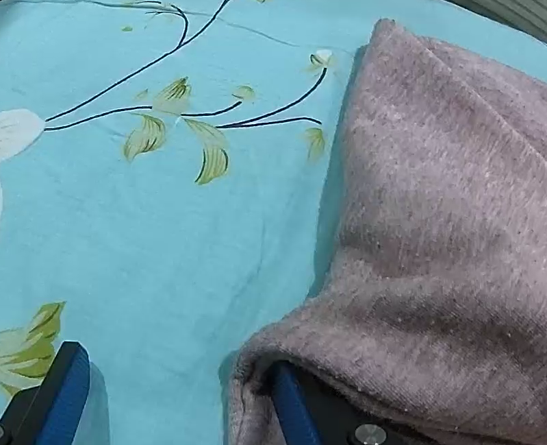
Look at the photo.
At which pixel can you see a turquoise floral bedsheet, and how far away, in millimetres?
(83, 222), 132mm

What's the depth of the surface at (74, 111) in this frame? Tell me briefly.
Somewhere near 164mm.

How far is the surface at (123, 5) from me, looking through this camera? Tell me briefly.
Somewhere near 217mm.

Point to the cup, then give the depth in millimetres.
I can't spot any cup.

